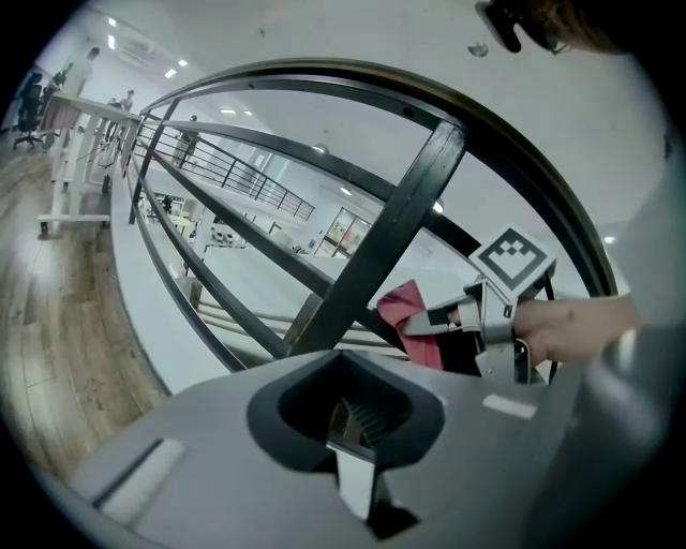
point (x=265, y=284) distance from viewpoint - 1.95m
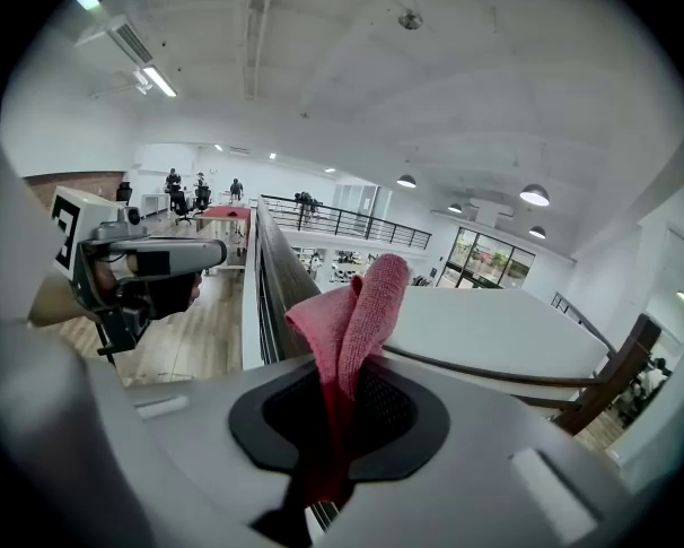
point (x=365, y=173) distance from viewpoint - 4.72m
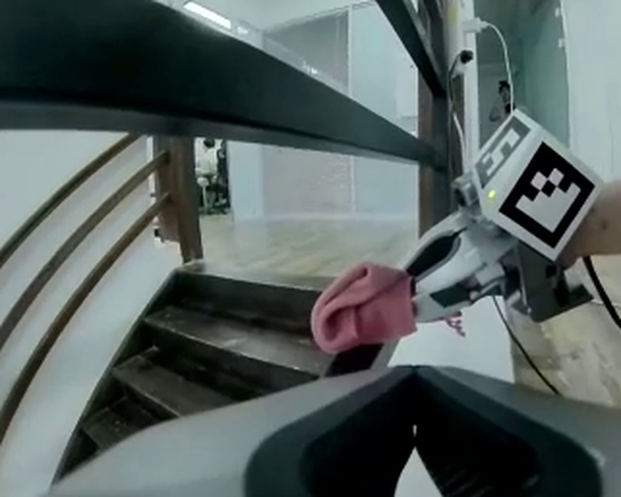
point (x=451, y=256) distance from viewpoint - 0.20m
